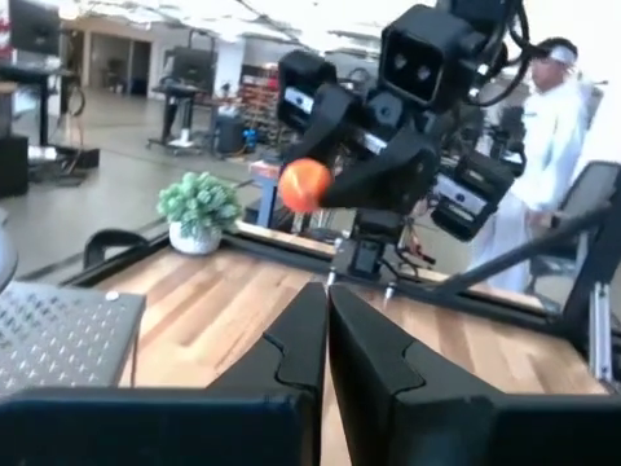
* **the spot at column 316, row 320 z-depth:** 3.2 in
* **the spot at column 522, row 260 range from camera:** 27.9 in
* **spatial distance the spot at column 96, row 153 to the spot at column 316, row 320:** 199.4 in
* **relative depth the spot at column 96, row 153 wrt the spot at column 472, row 285:** 146.6 in
* **Euclidean distance the spot at column 23, row 44 to the spot at column 65, row 115:** 48.9 in
